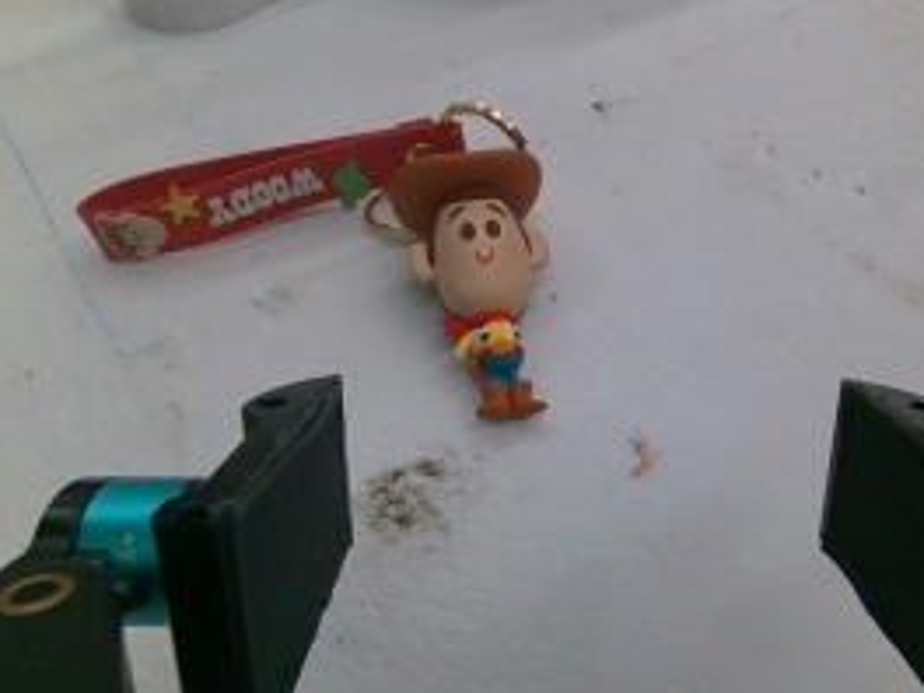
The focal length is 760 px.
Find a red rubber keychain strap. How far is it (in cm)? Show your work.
Position in the image: (183, 208)
Endpoints: (93, 230), (460, 138)
Apparent size = sqrt((460 - 93)**2 + (230 - 138)**2) = 378 px
Physical size ~ 10.5 cm
Distance = focal length * physical size / apparent size = 760 * 10.5 / 378 = 21.1 cm
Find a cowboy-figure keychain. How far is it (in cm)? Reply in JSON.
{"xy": [460, 194], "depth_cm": 19.4}
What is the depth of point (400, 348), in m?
0.199
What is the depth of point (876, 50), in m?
0.276
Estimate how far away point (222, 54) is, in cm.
28.2
